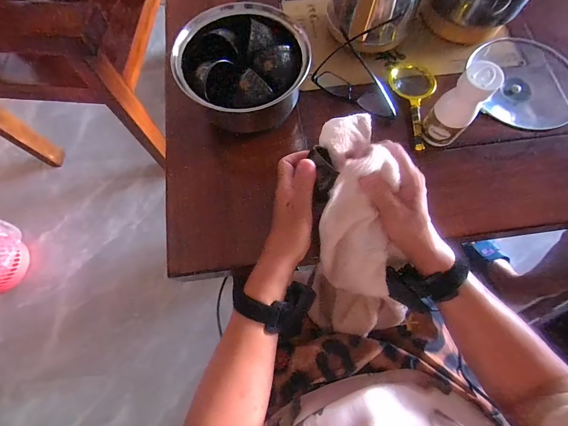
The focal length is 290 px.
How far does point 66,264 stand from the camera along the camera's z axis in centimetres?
103.9

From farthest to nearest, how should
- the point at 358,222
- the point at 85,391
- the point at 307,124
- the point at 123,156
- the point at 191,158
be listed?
the point at 123,156, the point at 85,391, the point at 307,124, the point at 191,158, the point at 358,222

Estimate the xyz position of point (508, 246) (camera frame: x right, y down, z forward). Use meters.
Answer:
(0.905, 0.137, 1.183)

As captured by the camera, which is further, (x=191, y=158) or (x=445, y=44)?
(x=445, y=44)

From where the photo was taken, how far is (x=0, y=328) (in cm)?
96.4

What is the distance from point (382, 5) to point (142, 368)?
113.7 cm

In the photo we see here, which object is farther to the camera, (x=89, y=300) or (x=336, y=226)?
(x=89, y=300)

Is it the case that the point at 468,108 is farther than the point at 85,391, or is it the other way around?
the point at 85,391

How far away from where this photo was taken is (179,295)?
1.04 m

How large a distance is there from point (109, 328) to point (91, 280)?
186 mm

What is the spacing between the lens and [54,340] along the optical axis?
3.174 ft

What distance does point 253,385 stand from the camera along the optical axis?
31.4 centimetres

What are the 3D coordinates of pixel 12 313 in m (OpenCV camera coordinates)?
(-0.904, 0.336, 0.977)

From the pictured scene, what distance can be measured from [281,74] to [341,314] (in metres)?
0.37

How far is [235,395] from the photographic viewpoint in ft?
1.01

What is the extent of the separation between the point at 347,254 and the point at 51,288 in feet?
3.68

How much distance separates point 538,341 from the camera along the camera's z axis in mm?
325

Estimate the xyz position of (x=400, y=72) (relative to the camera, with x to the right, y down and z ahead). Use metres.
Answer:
(0.178, -0.214, 0.446)

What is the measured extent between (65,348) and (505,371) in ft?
3.88

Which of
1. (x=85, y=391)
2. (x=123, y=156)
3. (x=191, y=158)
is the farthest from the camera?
(x=123, y=156)

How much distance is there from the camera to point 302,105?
45.3 centimetres

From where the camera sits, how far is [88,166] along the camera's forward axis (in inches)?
46.58

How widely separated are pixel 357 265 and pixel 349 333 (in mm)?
186
